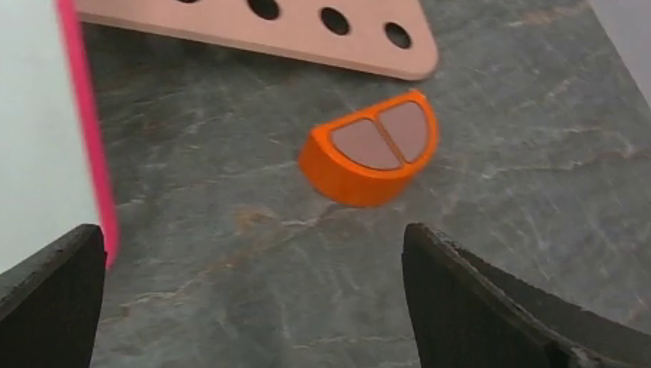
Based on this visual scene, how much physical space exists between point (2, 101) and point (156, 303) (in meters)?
0.107

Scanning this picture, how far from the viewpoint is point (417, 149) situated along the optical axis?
29.2cm

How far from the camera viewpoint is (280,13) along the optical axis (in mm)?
305

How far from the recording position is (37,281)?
0.096 meters

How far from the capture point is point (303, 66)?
0.339 m

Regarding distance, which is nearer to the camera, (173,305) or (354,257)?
(173,305)

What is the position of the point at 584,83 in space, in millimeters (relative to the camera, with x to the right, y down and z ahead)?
(156, -61, 388)

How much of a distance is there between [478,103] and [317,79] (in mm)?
94

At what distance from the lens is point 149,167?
0.943 feet

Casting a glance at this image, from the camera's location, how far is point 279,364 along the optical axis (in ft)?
0.859

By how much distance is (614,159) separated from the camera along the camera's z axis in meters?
0.365

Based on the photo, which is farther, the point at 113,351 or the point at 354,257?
the point at 354,257

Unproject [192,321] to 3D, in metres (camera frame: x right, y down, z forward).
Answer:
(-0.057, 0.059, 0.260)

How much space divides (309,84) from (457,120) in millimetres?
85

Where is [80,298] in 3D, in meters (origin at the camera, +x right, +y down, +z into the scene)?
(-0.048, 0.023, 0.117)

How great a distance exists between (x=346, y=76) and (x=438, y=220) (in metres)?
0.094

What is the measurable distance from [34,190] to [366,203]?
6.03 inches

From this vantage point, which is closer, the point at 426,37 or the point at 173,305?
the point at 173,305

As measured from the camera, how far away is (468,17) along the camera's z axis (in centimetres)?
39.0

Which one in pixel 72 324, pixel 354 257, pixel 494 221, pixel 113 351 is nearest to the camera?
pixel 72 324

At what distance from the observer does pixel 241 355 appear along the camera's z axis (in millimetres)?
259

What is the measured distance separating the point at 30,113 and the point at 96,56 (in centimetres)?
11.5

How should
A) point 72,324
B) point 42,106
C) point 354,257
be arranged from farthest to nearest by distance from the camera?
point 354,257
point 42,106
point 72,324
